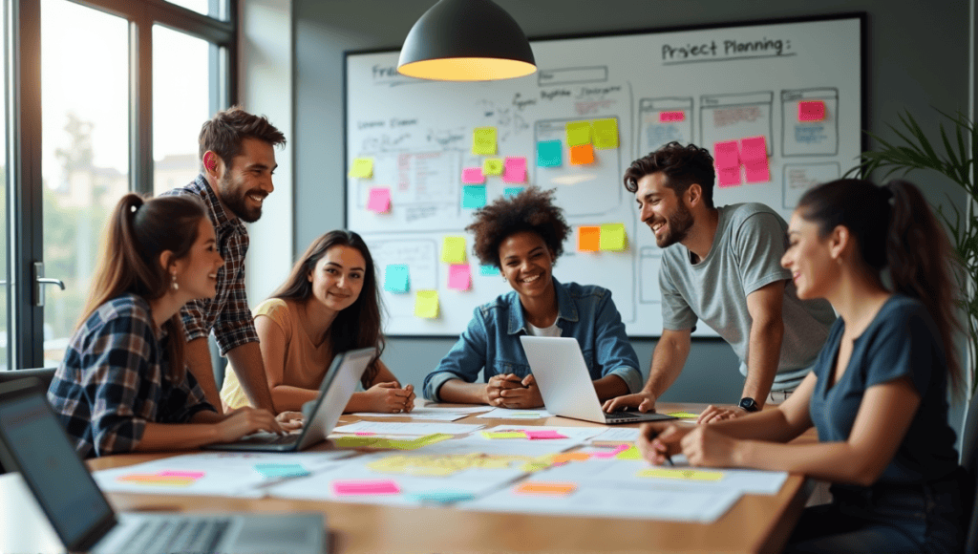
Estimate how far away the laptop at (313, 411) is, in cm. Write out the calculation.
Opposite edges: (226, 450), (373, 347)
Real size ≈ 35.6 cm
Size in pixels = √((373 - 226)² + (450 - 347)²) = 179 px
Focal length ≈ 900 px
Depth = focal length · real size / size in pixels = 900 · 35.6 / 179 = 179.0 cm
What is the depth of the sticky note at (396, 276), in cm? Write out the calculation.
Opposite edges: (396, 263), (396, 293)
Real size ≈ 13.8 cm
Size in pixels = 293 - 263 = 30 px
Depth = focal length · real size / size in pixels = 900 · 13.8 / 30 = 414.0 cm
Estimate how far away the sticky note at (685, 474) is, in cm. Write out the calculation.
Opposite edges: (636, 472), (723, 476)
Real size ≈ 14.2 cm
Size in pixels = √((723 - 636)² + (476 - 472)²) = 87 px
Depth = focal length · real size / size in pixels = 900 · 14.2 / 87 = 146.9 cm
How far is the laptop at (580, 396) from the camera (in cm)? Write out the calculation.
Opposite edges: (520, 337), (672, 418)
Real size ≈ 42.3 cm
Size in pixels = √((672 - 520)² + (418 - 337)²) = 172 px
Depth = focal length · real size / size in pixels = 900 · 42.3 / 172 = 221.3 cm
